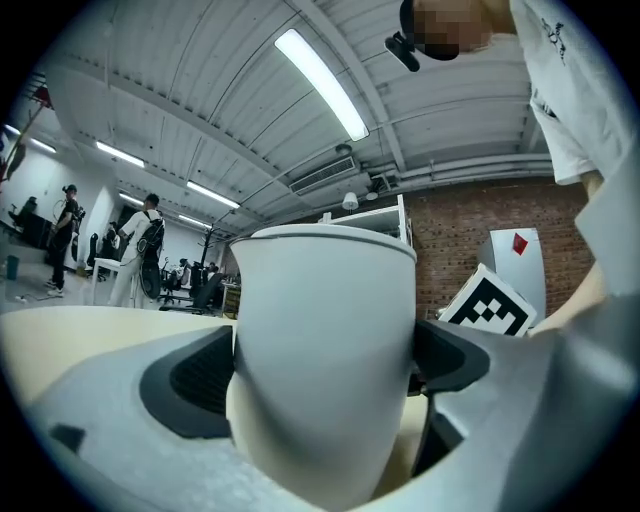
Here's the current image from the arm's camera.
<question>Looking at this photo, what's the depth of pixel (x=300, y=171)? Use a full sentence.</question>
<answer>Seen from the camera, pixel (x=300, y=171) lies at a depth of 2.43 m.</answer>
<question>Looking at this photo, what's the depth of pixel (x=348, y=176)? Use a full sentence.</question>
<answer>Seen from the camera, pixel (x=348, y=176) lies at a depth of 2.10 m.</answer>
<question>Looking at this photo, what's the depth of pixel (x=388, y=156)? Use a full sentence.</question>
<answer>Seen from the camera, pixel (x=388, y=156) lies at a depth of 1.87 m.</answer>
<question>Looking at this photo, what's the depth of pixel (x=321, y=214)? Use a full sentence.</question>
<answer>Seen from the camera, pixel (x=321, y=214) lies at a depth of 3.04 m.</answer>
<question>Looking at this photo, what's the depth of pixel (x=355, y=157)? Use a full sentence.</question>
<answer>Seen from the camera, pixel (x=355, y=157) lies at a depth of 1.99 m.</answer>
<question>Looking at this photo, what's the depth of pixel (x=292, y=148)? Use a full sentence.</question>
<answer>Seen from the camera, pixel (x=292, y=148) lies at a depth of 1.95 m.</answer>
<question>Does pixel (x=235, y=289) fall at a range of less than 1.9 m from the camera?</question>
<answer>nope</answer>
